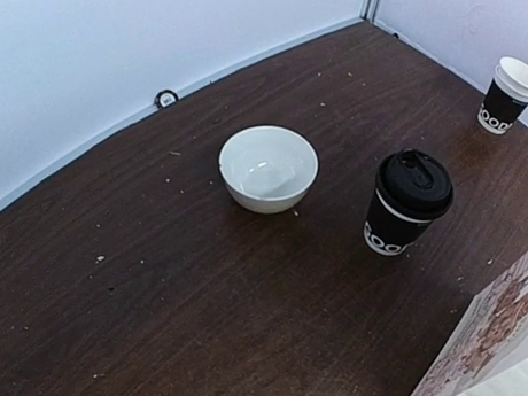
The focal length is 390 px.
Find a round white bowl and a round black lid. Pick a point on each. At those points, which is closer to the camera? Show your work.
Round white bowl: at (270, 164), depth ≈ 49.4 cm
Round black lid: at (414, 180), depth ≈ 38.7 cm
Comparison: 38.7 < 49.4
Closer to the camera: round black lid
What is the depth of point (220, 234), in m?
0.459
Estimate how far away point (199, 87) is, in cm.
61.7
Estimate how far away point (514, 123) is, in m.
0.683
